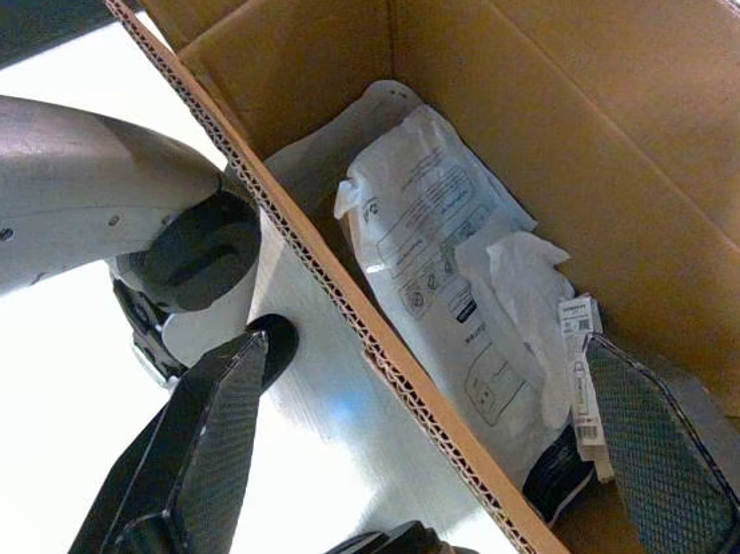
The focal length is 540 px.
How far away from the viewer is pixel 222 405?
0.287 ft

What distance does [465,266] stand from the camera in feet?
1.486

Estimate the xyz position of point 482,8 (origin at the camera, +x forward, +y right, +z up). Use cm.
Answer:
(33.4, 7.1, 16.9)

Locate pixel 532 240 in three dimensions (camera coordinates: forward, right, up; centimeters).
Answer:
(47.9, 14.6, 3.2)

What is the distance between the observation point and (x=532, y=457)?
45.9 cm

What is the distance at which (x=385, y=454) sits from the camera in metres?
0.600

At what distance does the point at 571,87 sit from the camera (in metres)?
0.313

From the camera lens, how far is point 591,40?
27.8 centimetres

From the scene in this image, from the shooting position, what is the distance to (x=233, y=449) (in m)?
0.091

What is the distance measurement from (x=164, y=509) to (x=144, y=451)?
0.038 feet

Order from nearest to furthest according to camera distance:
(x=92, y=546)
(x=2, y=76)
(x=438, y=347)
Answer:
(x=92, y=546), (x=438, y=347), (x=2, y=76)

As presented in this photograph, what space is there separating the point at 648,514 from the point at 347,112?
18.76 inches

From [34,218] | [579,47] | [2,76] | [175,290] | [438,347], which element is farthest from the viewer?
[2,76]

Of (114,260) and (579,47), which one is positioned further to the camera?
(114,260)

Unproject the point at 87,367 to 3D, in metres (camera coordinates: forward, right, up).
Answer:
(0.626, -0.327, -0.106)

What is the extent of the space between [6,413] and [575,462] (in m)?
0.620

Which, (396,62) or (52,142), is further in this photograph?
(396,62)

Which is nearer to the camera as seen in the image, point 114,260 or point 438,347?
point 114,260

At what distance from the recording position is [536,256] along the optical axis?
0.482 meters

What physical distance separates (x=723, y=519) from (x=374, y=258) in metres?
0.348

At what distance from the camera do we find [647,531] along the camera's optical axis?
3.44 inches

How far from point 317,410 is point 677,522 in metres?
0.561

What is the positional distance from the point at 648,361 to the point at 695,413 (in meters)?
0.014
